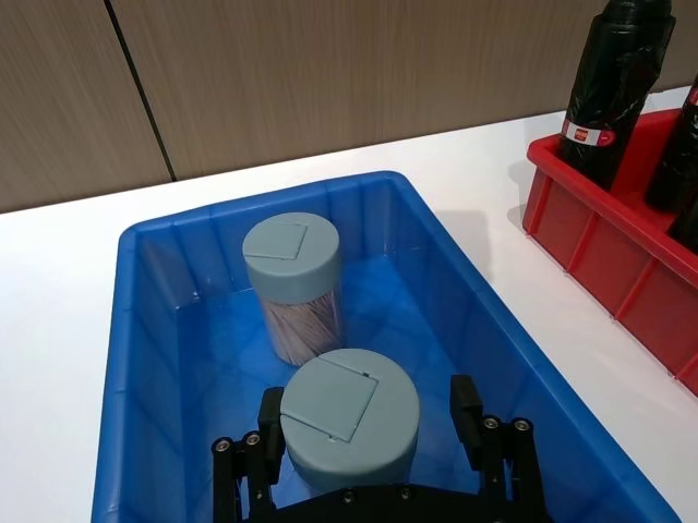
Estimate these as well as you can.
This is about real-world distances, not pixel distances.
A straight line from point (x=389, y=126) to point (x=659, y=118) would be 0.241 m long.
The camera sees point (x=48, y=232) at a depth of 0.374 m.
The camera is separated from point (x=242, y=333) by 0.279 m.
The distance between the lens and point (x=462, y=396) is 0.169 m.
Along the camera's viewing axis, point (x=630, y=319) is 0.270 m out.
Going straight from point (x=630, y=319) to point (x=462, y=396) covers 0.168 m.
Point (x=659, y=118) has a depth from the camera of 0.334 m.
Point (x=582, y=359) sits 0.264 m from the camera.
